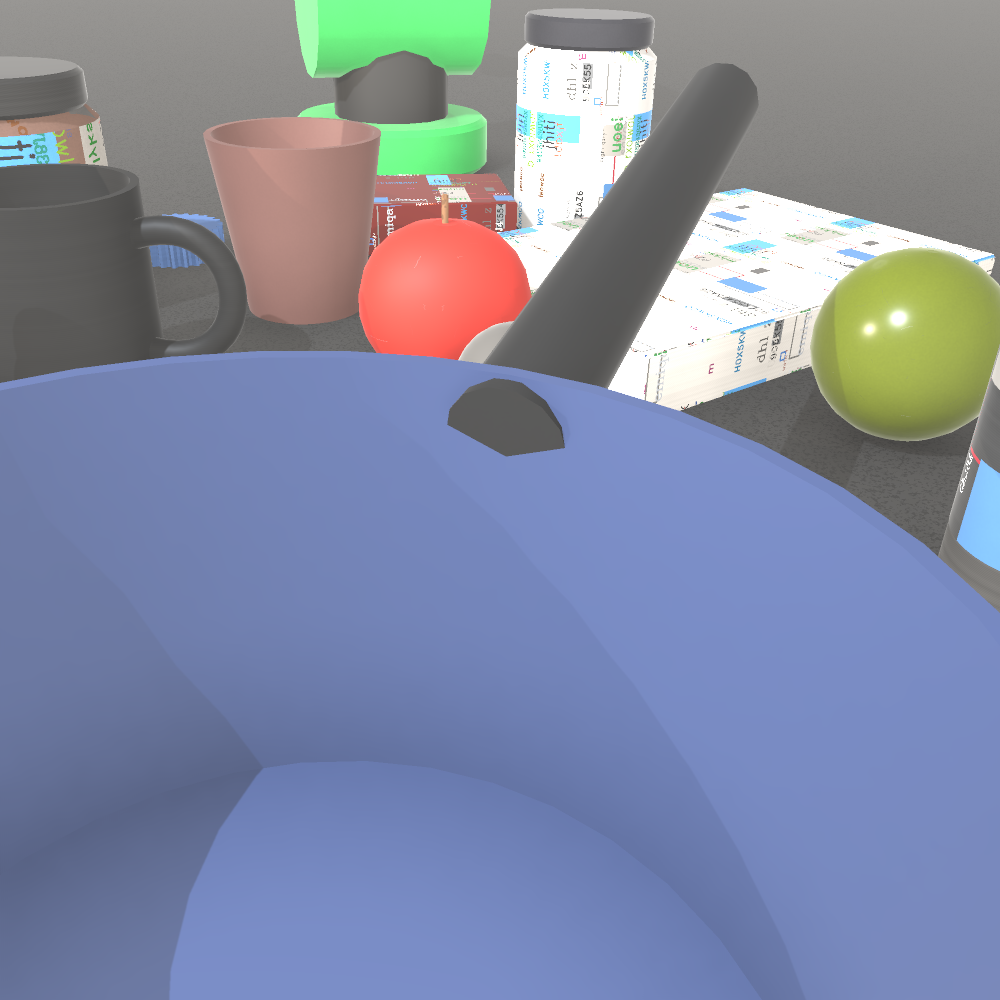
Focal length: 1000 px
Operator: At what distance from the camera does the cup at (298, 211) appear in cm? Leave out the unit.
Robot: 41.5
Operator: The mug at (95, 272) to the jar at (579, 108), how far in cm? Leave out the unit.
Robot: 28.8
Operator: What's the camera depth reading for point (313, 294) in cm? Leave out the unit.
Robot: 43.9
Operator: Which is closer: the ball at (908, 343), the jar at (579, 108)?
Robot: ball
Operator: Taking depth into account, what's the distance between point (207, 575) and point (871, 98) in cm? Leave out the unit.
Robot: 109.3
Operator: So how far away from us is point (207, 575) in this picture in cm? Leave out the unit.
Robot: 18.5
Operator: So how much further back is point (312, 108) than the mug at (95, 272), then in cm? Leave out the unit.
Robot: 40.0
Operator: Calculate the distance from point (686, 948) to the cup at (298, 211). Answer in cm. Leave out the unit.
Robot: 33.2
